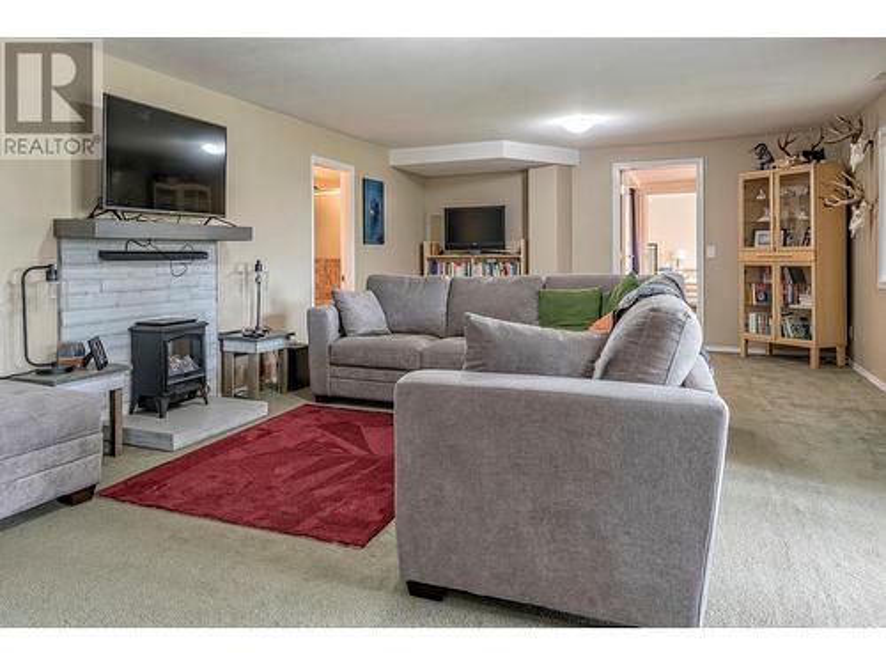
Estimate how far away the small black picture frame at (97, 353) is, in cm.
354.5
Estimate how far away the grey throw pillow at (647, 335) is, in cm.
179.6
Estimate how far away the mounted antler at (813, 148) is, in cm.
625.8
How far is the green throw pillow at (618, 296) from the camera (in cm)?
396.1
